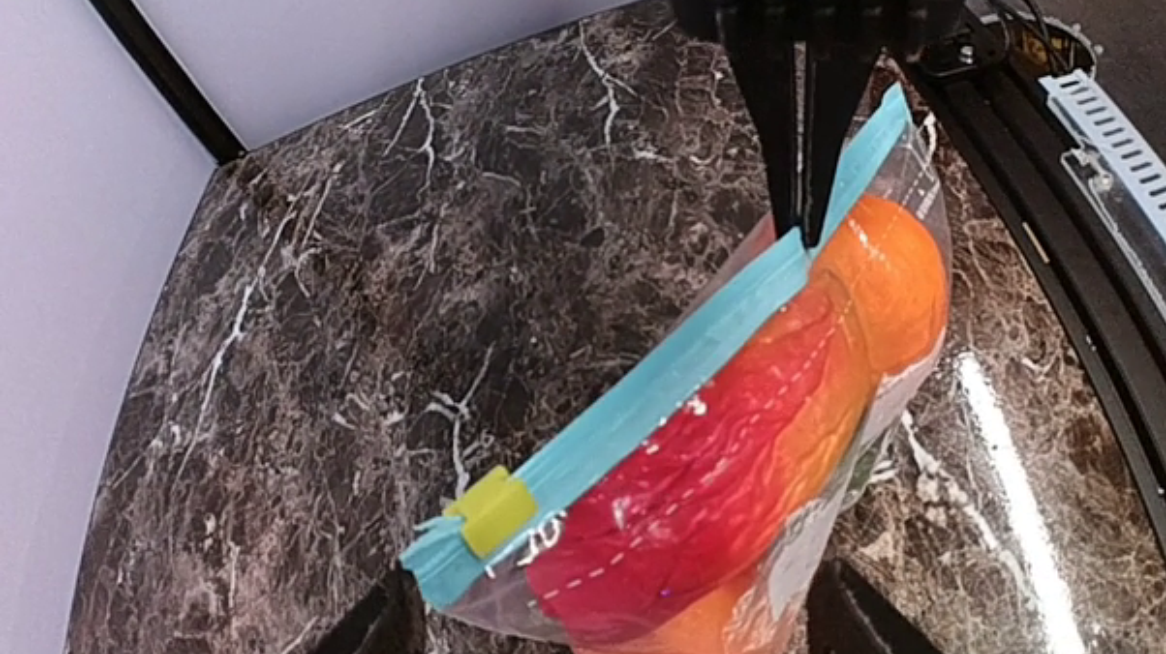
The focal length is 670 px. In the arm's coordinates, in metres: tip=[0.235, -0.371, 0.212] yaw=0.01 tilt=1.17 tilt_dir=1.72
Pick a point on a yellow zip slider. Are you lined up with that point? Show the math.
Yellow zip slider: at (496, 505)
Going straight down, the gripper lands at: (712, 651)
Gap right in the image ~ -0.025 m
Gap up in the image ~ 0.020 m
Image right, in the arm's axes = (cos(yaw), sin(yaw)) = (cos(0.01), sin(0.01)) = (1.000, 0.010)
Image up, in the arm's axes = (-sin(yaw), cos(yaw)) = (-0.010, 1.000)
Move = gap right * image right + gap up * image up = -0.025 * (1.000, 0.010) + 0.020 * (-0.010, 1.000) = (-0.025, 0.020) m
Goal = tip + move = (0.235, -0.371) + (-0.025, 0.020) = (0.210, -0.351) m
Distance to move = sqrt((-0.025)**2 + 0.020**2) = 0.032 m
Lined up (within 0.02 m)? 0.032 >= 0.02, so no
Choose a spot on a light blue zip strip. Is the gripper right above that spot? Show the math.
Light blue zip strip: at (717, 331)
Going straight down, the gripper lands at: (712, 651)
Gap right in the image ~ 0.017 m
Gap up in the image ~ 0.061 m
Image right, in the arm's axes = (cos(yaw), sin(yaw)) = (cos(0.01), sin(0.01)) = (1.000, 0.010)
Image up, in the arm's axes = (-sin(yaw), cos(yaw)) = (-0.010, 1.000)
Move = gap right * image right + gap up * image up = 0.017 * (1.000, 0.010) + 0.061 * (-0.010, 1.000) = (0.016, 0.061) m
Goal = tip + move = (0.235, -0.371) + (0.016, 0.061) = (0.251, -0.310) m
Distance to move = sqrt(0.016**2 + 0.061**2) = 0.063 m
Lined up (within 0.02 m)? 0.063 >= 0.02, so no
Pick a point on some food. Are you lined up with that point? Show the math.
Food: at (884, 256)
Going straight down, the gripper lands at: (712, 651)
Gap right in the image ~ 0.065 m
Gap up in the image ~ 0.102 m
Image right, in the arm's axes = (cos(yaw), sin(yaw)) = (cos(0.01), sin(0.01)) = (1.000, 0.010)
Image up, in the arm's axes = (-sin(yaw), cos(yaw)) = (-0.010, 1.000)
Move = gap right * image right + gap up * image up = 0.065 * (1.000, 0.010) + 0.102 * (-0.010, 1.000) = (0.064, 0.103) m
Goal = tip + move = (0.235, -0.371) + (0.064, 0.103) = (0.299, -0.268) m
Distance to move = sqrt(0.064**2 + 0.103**2) = 0.121 m
Lined up (within 0.02 m)? 0.121 >= 0.02, so no
